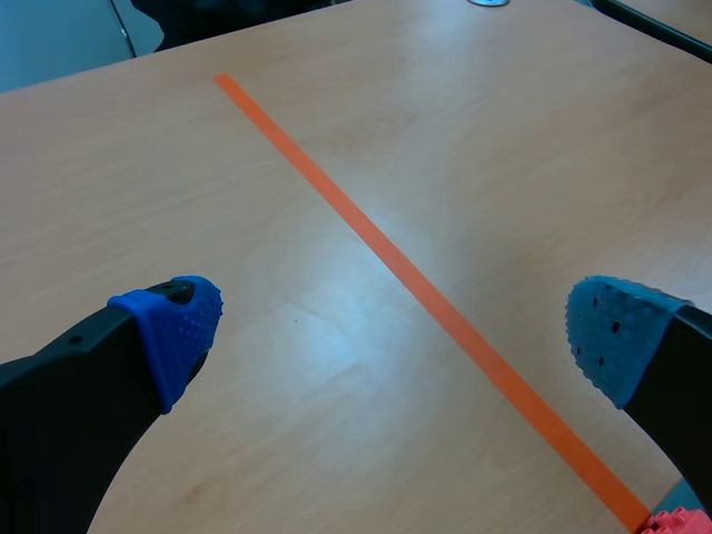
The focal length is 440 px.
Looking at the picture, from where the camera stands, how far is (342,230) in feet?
1.246

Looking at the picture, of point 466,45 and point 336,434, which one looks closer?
point 336,434

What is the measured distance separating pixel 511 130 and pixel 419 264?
209mm

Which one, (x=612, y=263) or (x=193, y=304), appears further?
(x=612, y=263)

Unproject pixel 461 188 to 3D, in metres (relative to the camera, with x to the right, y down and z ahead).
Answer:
(0.096, -0.082, 0.414)

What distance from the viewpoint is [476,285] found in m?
0.353

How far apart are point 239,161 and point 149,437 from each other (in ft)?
0.852

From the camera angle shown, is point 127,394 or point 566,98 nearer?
point 127,394

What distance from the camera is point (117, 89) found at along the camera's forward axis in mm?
483

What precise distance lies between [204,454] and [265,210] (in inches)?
8.12

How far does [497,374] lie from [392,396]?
3.07 inches

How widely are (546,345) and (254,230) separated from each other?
253 millimetres

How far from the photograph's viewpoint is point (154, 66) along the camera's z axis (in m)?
0.510

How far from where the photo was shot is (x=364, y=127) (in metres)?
0.459

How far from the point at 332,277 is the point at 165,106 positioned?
0.287 metres

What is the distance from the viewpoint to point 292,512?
258 mm

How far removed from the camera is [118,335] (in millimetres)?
80

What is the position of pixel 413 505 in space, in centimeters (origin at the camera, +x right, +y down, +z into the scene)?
(3.2, 13.9, 26.2)

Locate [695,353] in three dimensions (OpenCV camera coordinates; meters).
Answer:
(0.060, 0.014, 0.077)

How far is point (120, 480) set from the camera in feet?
0.863

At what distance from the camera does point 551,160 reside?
440 mm

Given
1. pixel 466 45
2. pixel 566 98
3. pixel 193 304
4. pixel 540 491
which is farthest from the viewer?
pixel 466 45

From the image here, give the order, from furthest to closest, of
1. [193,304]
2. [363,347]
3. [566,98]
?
[566,98]
[363,347]
[193,304]
